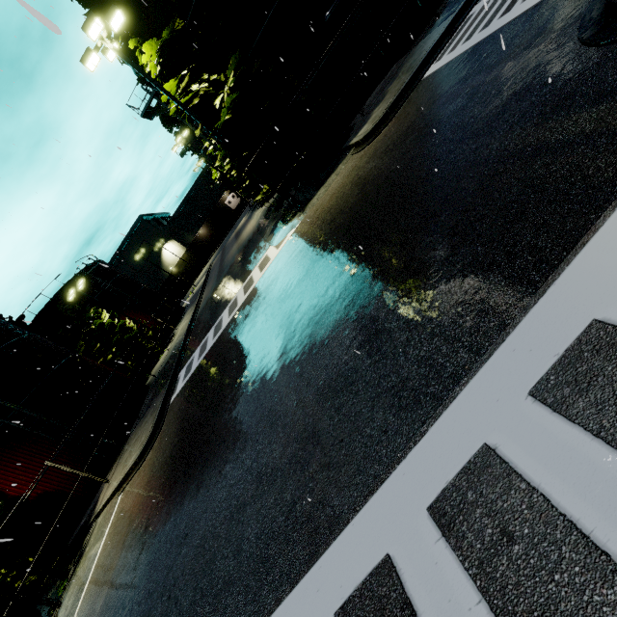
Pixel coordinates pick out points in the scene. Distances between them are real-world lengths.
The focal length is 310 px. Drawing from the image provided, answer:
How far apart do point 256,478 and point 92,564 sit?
10379 millimetres

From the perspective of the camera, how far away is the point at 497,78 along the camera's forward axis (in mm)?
6379

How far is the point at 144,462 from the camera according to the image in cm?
1303

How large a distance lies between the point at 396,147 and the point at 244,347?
7819mm

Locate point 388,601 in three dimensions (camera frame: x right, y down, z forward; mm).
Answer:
(702, 2553, 2691)

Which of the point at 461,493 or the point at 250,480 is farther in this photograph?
the point at 250,480

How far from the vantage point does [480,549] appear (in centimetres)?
238

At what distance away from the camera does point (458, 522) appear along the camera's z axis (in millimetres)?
2598

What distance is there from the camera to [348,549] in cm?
327

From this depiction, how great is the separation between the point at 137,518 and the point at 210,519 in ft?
18.4

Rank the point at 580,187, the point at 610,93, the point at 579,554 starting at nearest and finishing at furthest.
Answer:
the point at 579,554 < the point at 580,187 < the point at 610,93

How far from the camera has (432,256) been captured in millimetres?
4867

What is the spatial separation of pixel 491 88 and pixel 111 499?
19.5 metres

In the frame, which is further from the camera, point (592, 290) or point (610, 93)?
point (610, 93)

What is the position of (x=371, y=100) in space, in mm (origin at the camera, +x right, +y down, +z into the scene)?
(3083, -10144, 15062)

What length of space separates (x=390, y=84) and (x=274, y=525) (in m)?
16.3

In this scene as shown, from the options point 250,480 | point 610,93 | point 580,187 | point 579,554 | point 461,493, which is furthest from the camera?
point 250,480

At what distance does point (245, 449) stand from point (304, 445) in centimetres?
209

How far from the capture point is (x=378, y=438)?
376 cm

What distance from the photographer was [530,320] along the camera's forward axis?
304 centimetres

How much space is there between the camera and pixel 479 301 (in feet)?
12.0

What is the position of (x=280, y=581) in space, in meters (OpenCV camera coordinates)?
(-0.35, 3.34, 3.77)

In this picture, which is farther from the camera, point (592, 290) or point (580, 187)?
point (580, 187)
